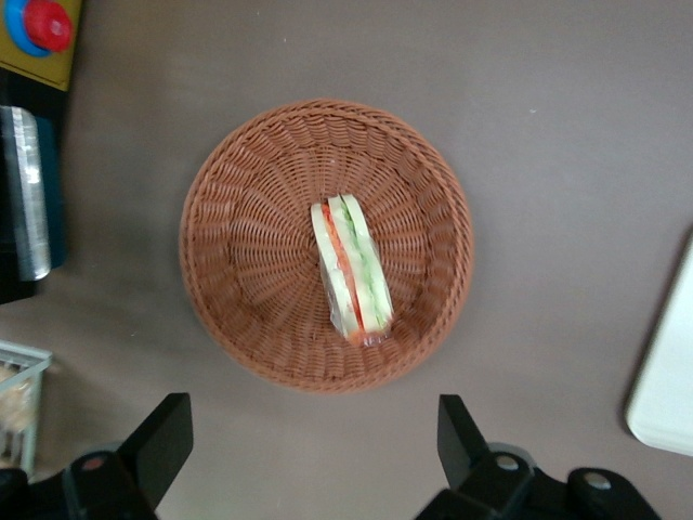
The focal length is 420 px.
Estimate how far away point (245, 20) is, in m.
0.431
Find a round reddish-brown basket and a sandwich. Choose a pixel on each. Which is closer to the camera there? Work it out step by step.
Round reddish-brown basket: pixel (249, 228), depth ≈ 45.9 cm
Sandwich: pixel (351, 270), depth ≈ 37.8 cm
Compare the depths: 37.8 < 45.9
Answer: sandwich
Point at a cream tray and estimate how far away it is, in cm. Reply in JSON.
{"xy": [668, 379], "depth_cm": 46.0}
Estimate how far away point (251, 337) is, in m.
0.461
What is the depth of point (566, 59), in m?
0.415
